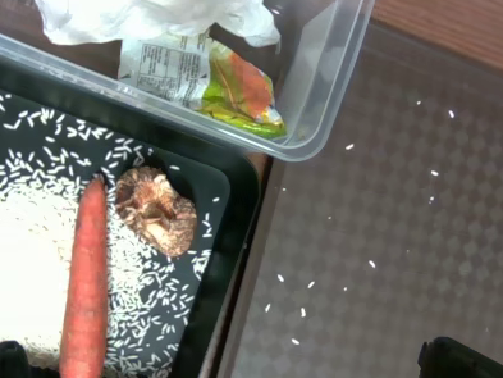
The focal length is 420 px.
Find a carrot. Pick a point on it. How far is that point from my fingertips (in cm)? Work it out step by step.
Where the fingertips would meet: pixel (221, 362), depth ≈ 9.5 cm
Carrot: pixel (87, 299), depth ≈ 26.2 cm
Ahead = object depth − fingertip depth = 26.2 − 9.5 = 16.7 cm
Right of the fingertips ≈ -8.6 cm
Down from the fingertips ≈ 2.0 cm
Distance = √(ahead² + right² + down²) = √(16.7² + (-8.6)² + 2.0²) = 18.9 cm
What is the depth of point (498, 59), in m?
0.355
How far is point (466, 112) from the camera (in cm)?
34.4
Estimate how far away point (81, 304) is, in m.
0.261
